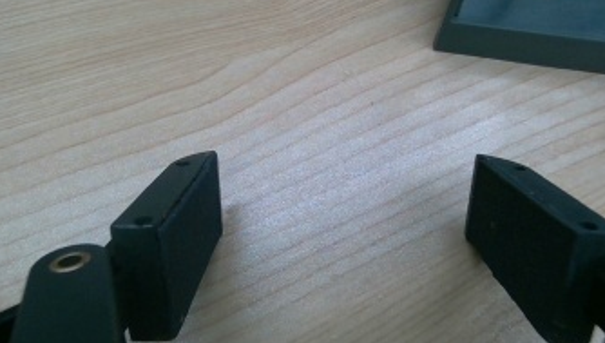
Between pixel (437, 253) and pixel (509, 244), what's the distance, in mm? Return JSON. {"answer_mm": 31}
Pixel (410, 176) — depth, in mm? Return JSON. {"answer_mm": 117}
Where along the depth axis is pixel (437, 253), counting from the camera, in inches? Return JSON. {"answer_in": 4.2}
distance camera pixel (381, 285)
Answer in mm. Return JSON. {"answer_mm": 104}
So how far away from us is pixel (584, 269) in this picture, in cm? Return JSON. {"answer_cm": 6.2}
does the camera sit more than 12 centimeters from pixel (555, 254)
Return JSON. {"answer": false}
